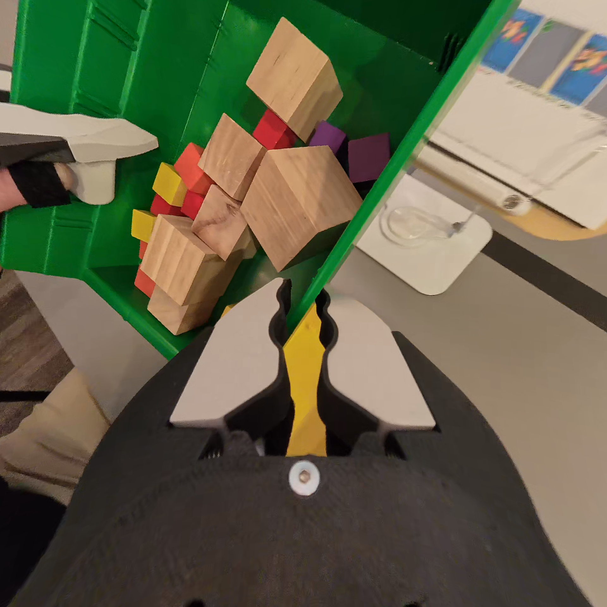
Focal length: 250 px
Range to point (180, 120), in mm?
It's about 210 mm away.
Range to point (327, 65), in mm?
It's about 142 mm away.
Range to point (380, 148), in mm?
It's about 151 mm away.
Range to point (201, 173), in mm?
It's about 195 mm away.
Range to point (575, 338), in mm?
It's about 344 mm away.
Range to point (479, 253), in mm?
It's about 399 mm away.
